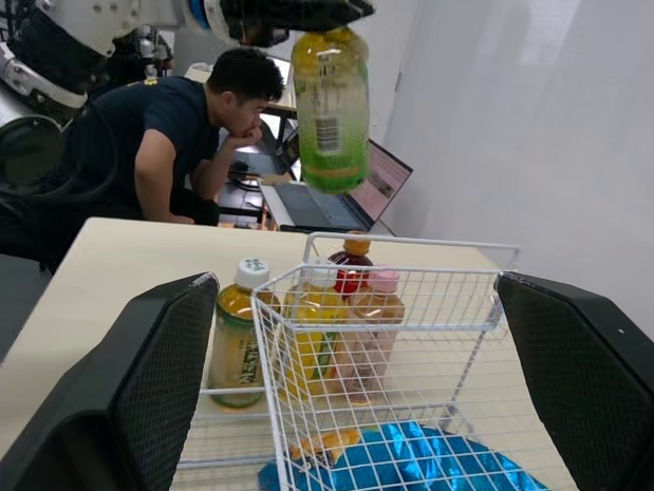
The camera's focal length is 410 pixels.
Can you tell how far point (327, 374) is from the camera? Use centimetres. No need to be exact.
40 cm or so.
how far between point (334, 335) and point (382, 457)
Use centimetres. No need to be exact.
About 14 cm apart.
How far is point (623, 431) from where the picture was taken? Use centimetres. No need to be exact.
I'd estimate 6 cm.
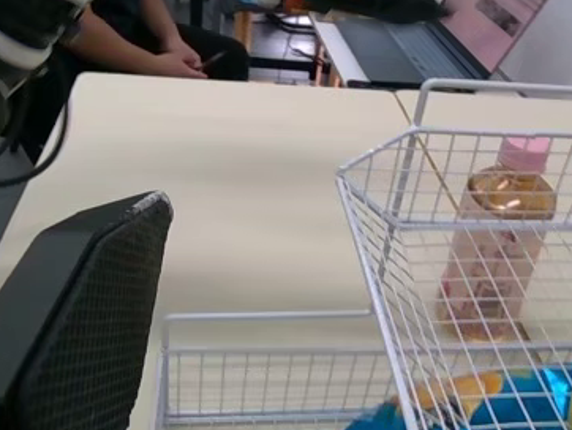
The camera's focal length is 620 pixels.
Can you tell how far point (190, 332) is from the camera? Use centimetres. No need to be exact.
43 cm or so.
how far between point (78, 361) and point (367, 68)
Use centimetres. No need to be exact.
About 107 cm apart.
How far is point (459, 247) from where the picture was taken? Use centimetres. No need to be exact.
I'd estimate 39 cm.
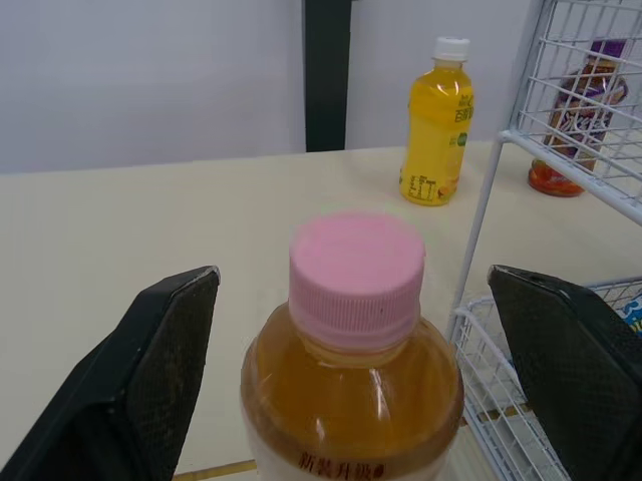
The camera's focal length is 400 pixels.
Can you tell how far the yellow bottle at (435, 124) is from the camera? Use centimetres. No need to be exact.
38 cm or so.
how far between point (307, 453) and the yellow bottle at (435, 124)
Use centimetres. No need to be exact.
About 35 cm apart.
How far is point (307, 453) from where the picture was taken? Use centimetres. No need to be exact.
I'd estimate 8 cm.
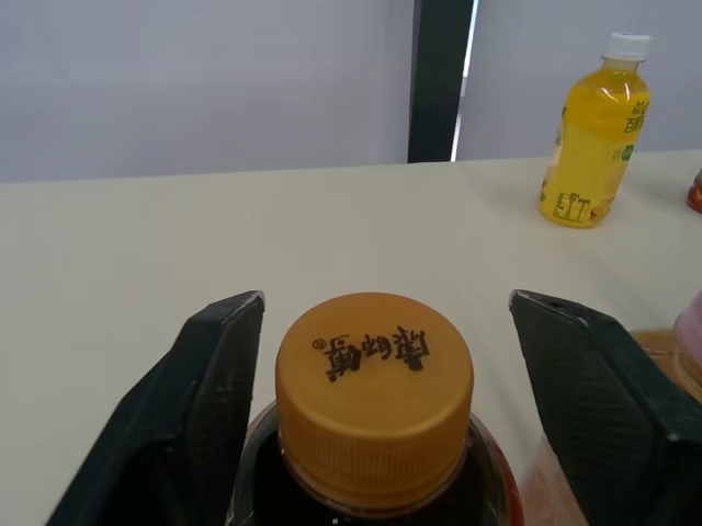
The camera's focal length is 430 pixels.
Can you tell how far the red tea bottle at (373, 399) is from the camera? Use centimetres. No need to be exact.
6 cm or so.
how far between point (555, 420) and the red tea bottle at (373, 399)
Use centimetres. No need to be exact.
About 4 cm apart.
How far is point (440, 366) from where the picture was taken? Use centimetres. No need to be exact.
I'd estimate 7 cm.
